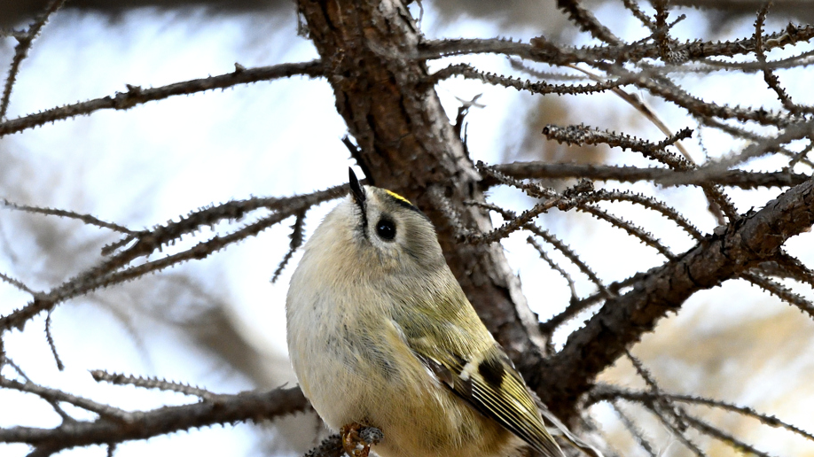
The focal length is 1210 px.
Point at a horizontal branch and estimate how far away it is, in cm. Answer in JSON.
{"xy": [643, 175], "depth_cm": 26.6}
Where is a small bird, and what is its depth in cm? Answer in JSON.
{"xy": [403, 346], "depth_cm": 25.9}
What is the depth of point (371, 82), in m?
0.282
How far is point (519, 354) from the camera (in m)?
0.298
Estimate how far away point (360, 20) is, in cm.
27.6
